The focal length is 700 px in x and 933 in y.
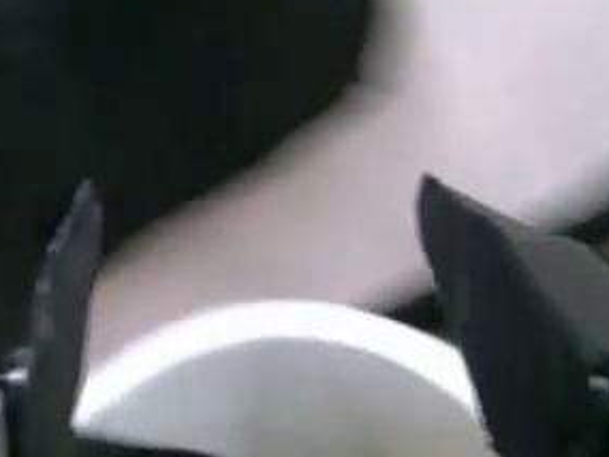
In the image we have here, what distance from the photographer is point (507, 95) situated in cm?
44.7

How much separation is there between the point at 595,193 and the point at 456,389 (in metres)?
0.304

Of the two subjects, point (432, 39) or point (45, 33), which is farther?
point (432, 39)

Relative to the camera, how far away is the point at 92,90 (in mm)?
331

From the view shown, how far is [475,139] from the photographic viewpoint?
0.460m

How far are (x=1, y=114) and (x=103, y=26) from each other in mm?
64

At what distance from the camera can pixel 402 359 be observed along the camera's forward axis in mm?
248

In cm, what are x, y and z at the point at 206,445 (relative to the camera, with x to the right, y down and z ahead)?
(-4.2, 6.8, 29.1)

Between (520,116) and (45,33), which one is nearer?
(45,33)

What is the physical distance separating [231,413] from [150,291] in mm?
194

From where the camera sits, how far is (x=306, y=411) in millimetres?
283

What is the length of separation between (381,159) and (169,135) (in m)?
0.153

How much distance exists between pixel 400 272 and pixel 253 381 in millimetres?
246

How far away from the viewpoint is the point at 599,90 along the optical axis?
46.2 cm

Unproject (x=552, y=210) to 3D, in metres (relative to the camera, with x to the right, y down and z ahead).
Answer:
(0.165, -0.010, 0.508)

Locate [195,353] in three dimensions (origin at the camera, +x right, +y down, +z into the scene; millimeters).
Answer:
(-43, 36, 265)

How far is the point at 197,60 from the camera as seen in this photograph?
33.5cm

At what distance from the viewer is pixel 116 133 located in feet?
1.131

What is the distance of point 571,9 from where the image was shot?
0.428 metres

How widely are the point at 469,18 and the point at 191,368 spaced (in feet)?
0.783

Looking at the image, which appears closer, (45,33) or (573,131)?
(45,33)
